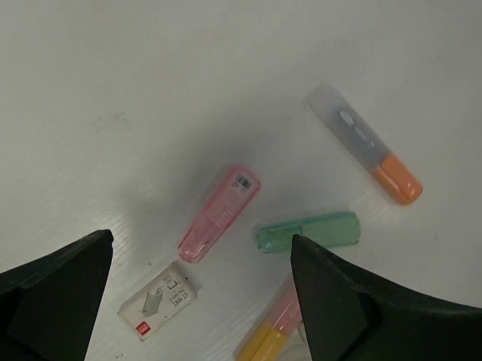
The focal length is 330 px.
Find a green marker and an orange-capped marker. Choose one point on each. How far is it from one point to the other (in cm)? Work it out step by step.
Green marker: pixel (333, 230), depth ~ 26.4 cm
Orange-capped marker: pixel (329, 105), depth ~ 26.3 cm
Offset in the image plane ~ 10.0 cm
Depth offset = 26.4 - 26.3 = 0.1 cm
Straight-line distance = sqrt(offset in the image plane**2 + depth offset**2) = sqrt(10.0**2 + 0.1**2) = 10.0 cm
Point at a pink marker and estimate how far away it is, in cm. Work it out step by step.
Location: (240, 185)
Edge pixels: (181, 258), (251, 171)
Size in pixels = sqrt((251 - 181)**2 + (258 - 171)**2) = 112 px
Actual size ~ 8.6 cm
Distance from the camera = focal length * actual size / size in pixels = 330 * 8.6 / 112 = 25.3 cm
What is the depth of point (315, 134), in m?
0.27
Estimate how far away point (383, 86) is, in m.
0.28
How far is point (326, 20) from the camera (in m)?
0.27
